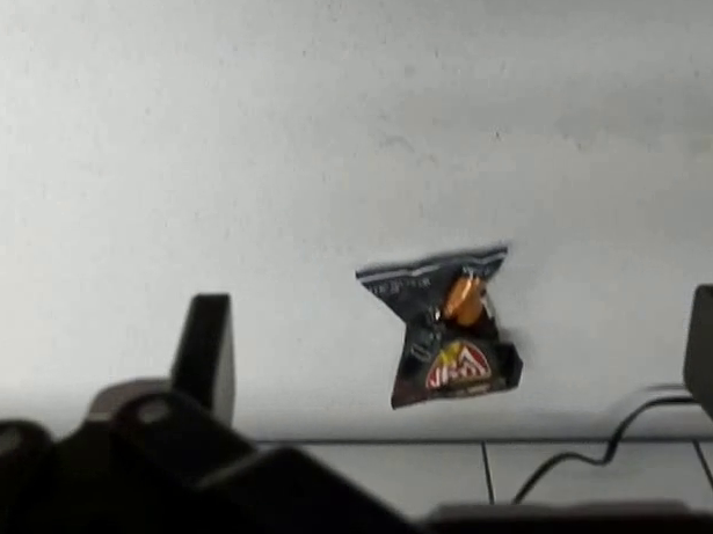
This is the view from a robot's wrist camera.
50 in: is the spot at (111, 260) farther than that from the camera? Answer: no
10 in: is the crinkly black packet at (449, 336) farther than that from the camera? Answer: yes
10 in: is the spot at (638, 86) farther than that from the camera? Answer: yes
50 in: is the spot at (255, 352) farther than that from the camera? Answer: no
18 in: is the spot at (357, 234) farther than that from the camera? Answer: yes
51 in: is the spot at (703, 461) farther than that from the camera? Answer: no
